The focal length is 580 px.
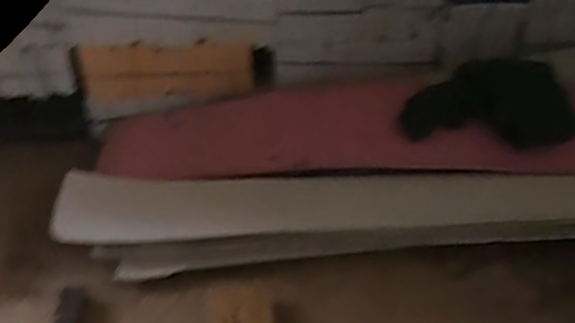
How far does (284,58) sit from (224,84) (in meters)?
0.175

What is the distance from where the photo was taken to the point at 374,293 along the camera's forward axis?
4.040 feet

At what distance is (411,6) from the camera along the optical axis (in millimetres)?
1546

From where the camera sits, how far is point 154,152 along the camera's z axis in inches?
63.40

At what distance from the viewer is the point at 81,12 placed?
1458mm

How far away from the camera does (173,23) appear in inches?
58.45

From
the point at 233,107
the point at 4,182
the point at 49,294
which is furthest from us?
the point at 233,107

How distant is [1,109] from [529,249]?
134.1 cm

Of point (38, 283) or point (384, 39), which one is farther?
point (384, 39)

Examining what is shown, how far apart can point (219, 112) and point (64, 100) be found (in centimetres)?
41.0

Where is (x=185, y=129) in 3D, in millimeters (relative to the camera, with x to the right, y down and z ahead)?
(-280, -88, 1602)

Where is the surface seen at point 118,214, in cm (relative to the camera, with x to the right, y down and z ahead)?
(-38.9, 12.2, 134.1)

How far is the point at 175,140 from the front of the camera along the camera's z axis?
5.266ft

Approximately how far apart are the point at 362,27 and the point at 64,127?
0.840m

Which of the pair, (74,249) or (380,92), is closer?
(74,249)

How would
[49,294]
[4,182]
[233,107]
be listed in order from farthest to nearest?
[233,107], [4,182], [49,294]

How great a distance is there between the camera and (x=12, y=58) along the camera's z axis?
149.4cm

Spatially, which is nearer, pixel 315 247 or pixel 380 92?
pixel 315 247

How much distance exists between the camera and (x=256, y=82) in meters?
1.597

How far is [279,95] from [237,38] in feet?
0.656

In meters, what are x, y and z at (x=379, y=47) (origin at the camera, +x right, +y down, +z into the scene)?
(0.250, -0.313, 1.594)

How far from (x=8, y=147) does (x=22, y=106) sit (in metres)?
0.113

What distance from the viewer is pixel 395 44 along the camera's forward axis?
1604 millimetres
